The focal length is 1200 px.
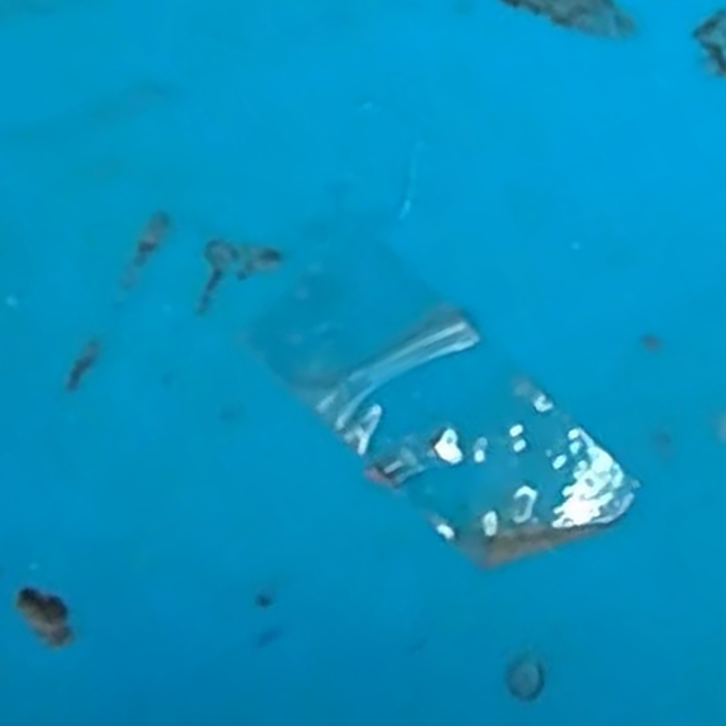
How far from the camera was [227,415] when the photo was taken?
0.280ft

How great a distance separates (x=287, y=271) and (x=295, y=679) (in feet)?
0.095

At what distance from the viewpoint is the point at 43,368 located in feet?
0.284

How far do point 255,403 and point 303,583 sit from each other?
13 mm

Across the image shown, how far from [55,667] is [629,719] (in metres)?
0.038

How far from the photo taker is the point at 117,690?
0.264ft

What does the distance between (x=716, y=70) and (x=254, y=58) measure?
0.035 m

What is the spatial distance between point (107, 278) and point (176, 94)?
0.016m

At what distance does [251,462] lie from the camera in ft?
0.277

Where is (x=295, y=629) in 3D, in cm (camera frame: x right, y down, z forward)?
(-0.5, 1.8, 8.1)

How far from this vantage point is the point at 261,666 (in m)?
0.081

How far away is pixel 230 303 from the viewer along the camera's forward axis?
0.087 m

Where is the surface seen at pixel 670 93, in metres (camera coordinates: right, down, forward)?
(0.024, -0.021, 0.092)

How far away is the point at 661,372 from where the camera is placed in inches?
3.33

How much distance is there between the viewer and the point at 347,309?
8.7cm

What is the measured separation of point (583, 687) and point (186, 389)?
0.113ft

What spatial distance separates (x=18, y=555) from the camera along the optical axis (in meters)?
0.083

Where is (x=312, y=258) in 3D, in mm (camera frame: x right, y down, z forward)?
(-4, -8, 88)
